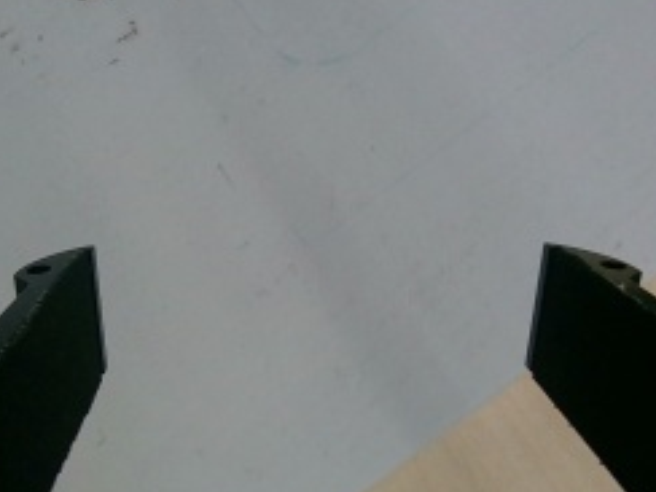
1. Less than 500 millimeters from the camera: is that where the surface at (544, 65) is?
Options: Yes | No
Yes
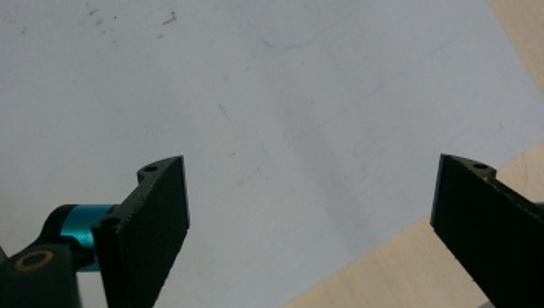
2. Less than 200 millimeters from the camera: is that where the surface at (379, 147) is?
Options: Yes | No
No
